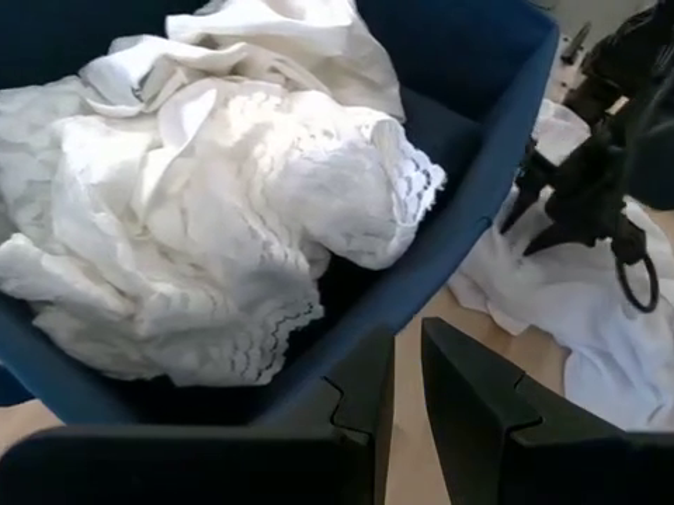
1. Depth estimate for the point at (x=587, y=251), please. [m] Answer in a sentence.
Seen from the camera, the point at (x=587, y=251) lies at a depth of 0.477 meters.
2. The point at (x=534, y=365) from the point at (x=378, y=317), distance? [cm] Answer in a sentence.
In the real scene, the point at (x=534, y=365) and the point at (x=378, y=317) are separated by 34.3 centimeters, point to point.
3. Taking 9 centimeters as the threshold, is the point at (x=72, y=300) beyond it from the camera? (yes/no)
yes
